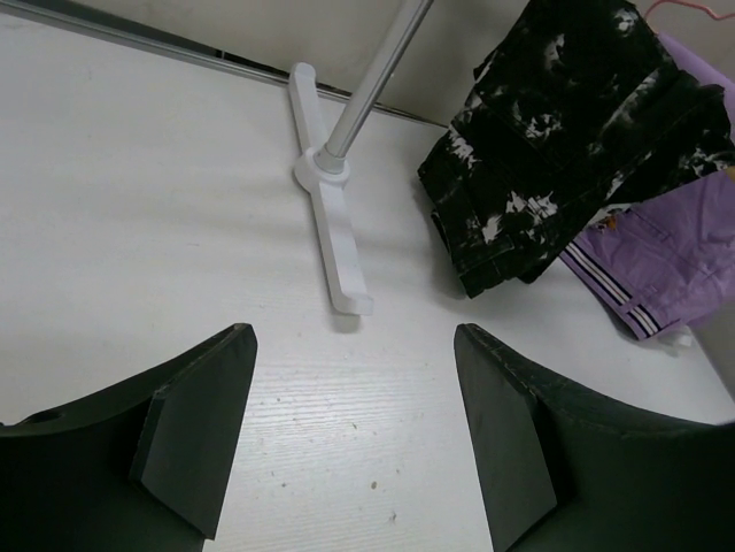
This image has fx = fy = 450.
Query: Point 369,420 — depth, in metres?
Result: Around 0.371 metres.
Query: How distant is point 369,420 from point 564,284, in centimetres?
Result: Straight line: 36.8 centimetres.
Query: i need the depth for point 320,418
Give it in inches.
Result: I'd estimate 13.9 inches.
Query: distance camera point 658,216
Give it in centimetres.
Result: That's 57.4 centimetres.
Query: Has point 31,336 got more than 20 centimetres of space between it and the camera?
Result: yes
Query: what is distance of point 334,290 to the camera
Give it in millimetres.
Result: Depth: 412 millimetres.
